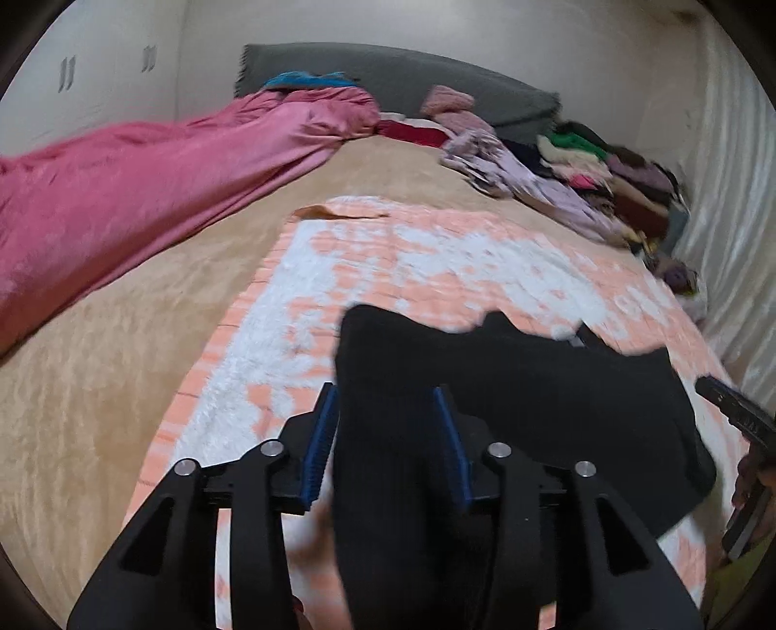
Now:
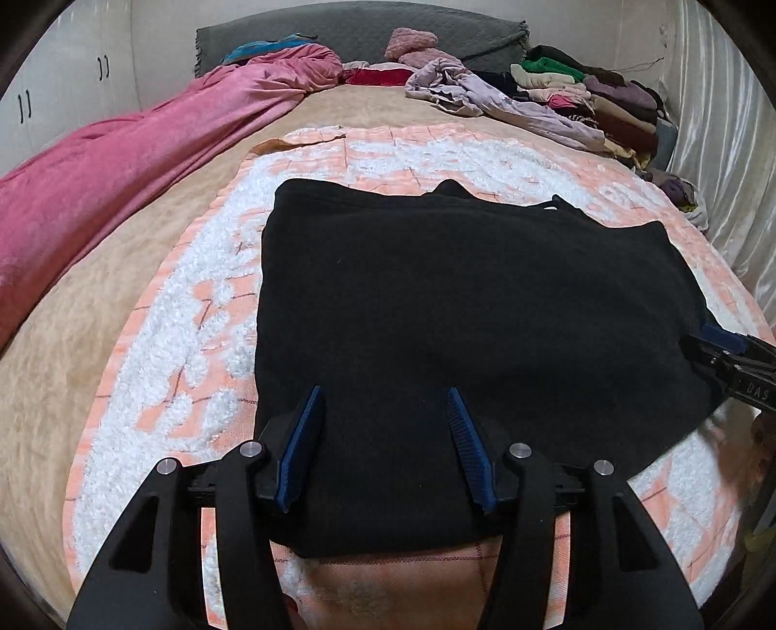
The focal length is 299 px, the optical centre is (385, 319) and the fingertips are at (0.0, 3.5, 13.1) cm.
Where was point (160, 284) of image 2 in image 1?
[207, 372]
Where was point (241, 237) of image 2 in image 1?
[296, 338]
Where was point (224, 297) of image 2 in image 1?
[285, 411]
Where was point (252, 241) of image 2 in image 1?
[309, 346]
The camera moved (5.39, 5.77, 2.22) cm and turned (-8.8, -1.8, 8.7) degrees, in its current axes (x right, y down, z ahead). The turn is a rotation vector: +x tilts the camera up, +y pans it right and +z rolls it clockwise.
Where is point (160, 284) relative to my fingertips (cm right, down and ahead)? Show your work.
Same point in image 1: (207, 372)
Lens distortion: too large to triangulate
Depth ≈ 18.8 cm
Right of the camera ≈ -18.0 cm
Down from the camera ≈ -2.8 cm
From the fingertips = (right, down, depth) - fingertips = (-18.0, -2.8, 18.8) - (0.0, 3.5, 13.1) = (-18.0, -6.3, 5.7) cm
Between the fingers? no
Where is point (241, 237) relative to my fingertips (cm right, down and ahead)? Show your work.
Same point in image 1: (296, 338)
Lens distortion: too large to triangulate
Depth ≈ 22.5 cm
Right of the camera ≈ -12.2 cm
Down from the camera ≈ -7.0 cm
From the fingertips = (right, down, depth) - fingertips = (-12.2, -7.0, 22.5) - (0.0, 3.5, 13.1) = (-12.2, -10.5, 9.4) cm
Between the fingers? no
